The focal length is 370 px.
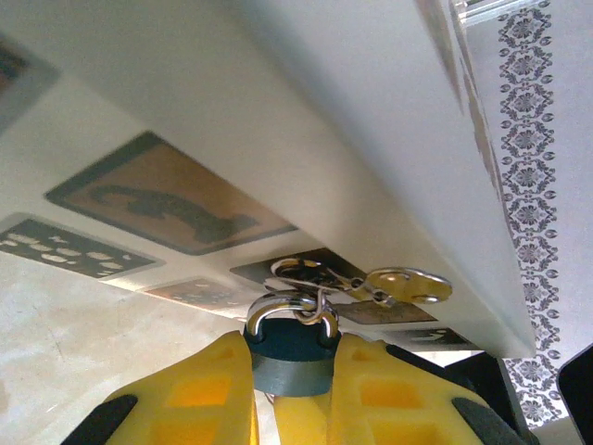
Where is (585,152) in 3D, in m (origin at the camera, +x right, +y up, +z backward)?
(0.428, 0.106, -0.523)

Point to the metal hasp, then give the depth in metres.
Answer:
(310, 276), 0.084 metres

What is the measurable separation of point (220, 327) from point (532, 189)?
0.58 m

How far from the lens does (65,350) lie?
0.12 meters

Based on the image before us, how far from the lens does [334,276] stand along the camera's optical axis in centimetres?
8.0

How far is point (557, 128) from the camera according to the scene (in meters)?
0.55

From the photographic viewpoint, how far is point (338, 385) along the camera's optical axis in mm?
69

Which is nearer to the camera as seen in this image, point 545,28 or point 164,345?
point 164,345

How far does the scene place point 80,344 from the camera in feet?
0.40

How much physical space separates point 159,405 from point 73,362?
7.7 cm

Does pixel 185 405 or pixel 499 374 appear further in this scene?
pixel 499 374

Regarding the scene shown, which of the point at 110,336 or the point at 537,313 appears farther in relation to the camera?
the point at 537,313

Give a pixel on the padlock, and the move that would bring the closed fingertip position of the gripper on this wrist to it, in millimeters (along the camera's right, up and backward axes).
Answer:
(289, 363), offset (-1, 1, 7)

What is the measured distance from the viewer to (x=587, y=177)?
520mm

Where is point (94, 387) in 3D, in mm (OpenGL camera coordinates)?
(-67, -56, -124)

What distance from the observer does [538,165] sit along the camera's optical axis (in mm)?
557

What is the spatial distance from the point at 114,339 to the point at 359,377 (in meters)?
0.10

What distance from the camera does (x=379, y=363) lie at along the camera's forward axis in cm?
7.7

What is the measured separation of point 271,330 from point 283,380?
0.50 inches
